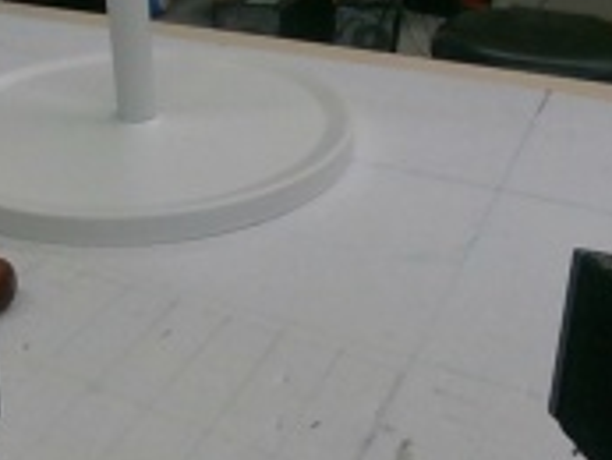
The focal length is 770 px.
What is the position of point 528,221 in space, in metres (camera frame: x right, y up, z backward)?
(0.086, 0.003, -0.319)

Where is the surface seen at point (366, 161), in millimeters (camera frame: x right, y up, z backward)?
(26, 31, -361)

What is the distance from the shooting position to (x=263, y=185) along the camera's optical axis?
1.020ft

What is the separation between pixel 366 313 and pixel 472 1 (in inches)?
114.65

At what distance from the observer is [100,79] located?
1.362ft

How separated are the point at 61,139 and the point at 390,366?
0.19 m

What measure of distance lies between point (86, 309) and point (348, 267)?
9.5cm

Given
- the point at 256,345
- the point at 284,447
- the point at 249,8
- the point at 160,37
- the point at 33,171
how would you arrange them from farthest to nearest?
1. the point at 249,8
2. the point at 160,37
3. the point at 33,171
4. the point at 256,345
5. the point at 284,447

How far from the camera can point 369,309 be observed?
0.26m

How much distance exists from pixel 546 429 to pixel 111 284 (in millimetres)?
146

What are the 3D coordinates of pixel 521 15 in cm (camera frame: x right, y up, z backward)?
(35.1, 35.4, -135.9)

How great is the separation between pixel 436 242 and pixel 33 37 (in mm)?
349

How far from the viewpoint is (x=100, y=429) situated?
0.670ft

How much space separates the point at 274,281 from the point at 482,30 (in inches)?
43.68

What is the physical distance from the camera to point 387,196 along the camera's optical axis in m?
0.33

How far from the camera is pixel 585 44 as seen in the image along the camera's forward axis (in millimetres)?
1235

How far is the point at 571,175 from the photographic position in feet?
1.17

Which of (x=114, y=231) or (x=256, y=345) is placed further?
(x=114, y=231)

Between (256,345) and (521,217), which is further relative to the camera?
(521,217)

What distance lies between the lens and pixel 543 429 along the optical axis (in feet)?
0.71

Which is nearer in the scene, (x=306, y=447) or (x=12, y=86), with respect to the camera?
(x=306, y=447)

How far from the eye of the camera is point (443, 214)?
1.050ft

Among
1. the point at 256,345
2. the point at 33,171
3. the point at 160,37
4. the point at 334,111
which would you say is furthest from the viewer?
the point at 160,37
